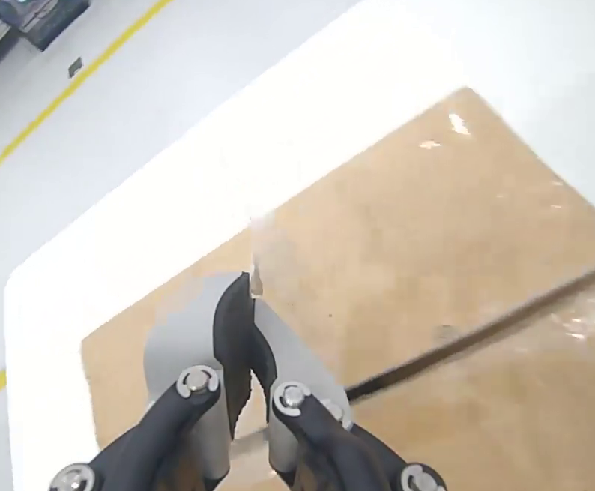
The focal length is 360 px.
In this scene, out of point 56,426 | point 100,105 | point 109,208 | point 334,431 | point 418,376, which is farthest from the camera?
point 100,105

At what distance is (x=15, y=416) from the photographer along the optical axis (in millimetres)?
467

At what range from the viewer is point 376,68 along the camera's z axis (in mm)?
459

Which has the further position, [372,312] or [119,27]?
[119,27]

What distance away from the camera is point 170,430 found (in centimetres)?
8.0

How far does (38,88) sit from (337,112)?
99.93 inches

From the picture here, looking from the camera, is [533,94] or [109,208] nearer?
[533,94]

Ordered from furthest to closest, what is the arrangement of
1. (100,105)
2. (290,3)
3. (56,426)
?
(100,105), (290,3), (56,426)

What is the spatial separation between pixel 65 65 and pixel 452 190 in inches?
104.91

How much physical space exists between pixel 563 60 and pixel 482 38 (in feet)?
0.270

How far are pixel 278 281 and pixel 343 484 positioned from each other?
5.76 inches

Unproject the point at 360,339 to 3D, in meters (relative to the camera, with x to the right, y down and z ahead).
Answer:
(0.032, 0.047, 0.180)

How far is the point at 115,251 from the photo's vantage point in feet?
1.686

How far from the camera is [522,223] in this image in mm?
176

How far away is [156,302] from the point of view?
0.241 m

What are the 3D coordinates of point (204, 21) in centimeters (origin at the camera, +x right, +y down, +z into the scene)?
(-42.6, -102.5, 174.0)

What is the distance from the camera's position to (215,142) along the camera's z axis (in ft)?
1.687

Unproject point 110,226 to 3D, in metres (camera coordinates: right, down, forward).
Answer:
(-0.290, -0.032, 0.537)

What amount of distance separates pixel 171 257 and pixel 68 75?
2239mm

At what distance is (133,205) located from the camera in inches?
21.01

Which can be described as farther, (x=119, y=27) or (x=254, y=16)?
(x=119, y=27)

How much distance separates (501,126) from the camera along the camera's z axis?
0.200 meters

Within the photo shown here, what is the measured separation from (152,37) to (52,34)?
1.038 metres
